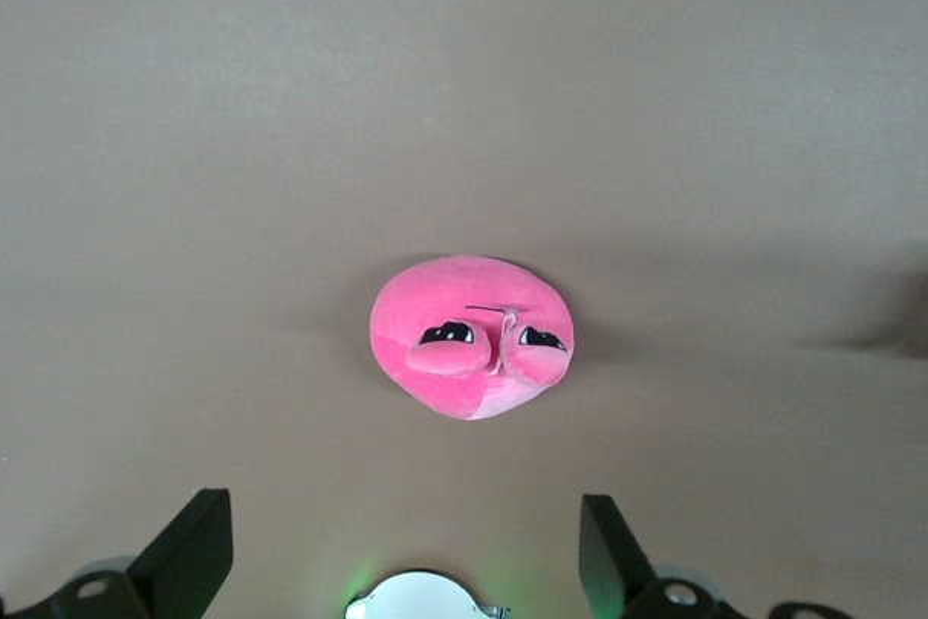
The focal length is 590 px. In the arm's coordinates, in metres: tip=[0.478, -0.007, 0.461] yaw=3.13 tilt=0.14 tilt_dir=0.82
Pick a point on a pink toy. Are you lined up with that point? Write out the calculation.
Pink toy: at (471, 332)
Where the gripper would land: (469, 305)
Error right in the image: about 0.003 m
Error up in the image: about -0.013 m
Image right, in the arm's axes = (cos(yaw), sin(yaw)) = (cos(3.13), sin(3.13)) = (-1.000, 0.012)
Image up, in the arm's axes = (-sin(yaw), cos(yaw)) = (-0.012, -1.000)
Move = error right * image right + error up * image up = 0.003 * (-1.000, 0.012) + (-0.013) * (-0.012, -1.000) = (-0.003, 0.013) m
Target = tip + move = (0.478, -0.007) + (-0.003, 0.013) = (0.475, 0.006) m
Distance to move = sqrt((-0.003)^2 + 0.013^2) = 0.013 m
Lined up (within 0.02 m)? 0.013 < 0.02, so yes
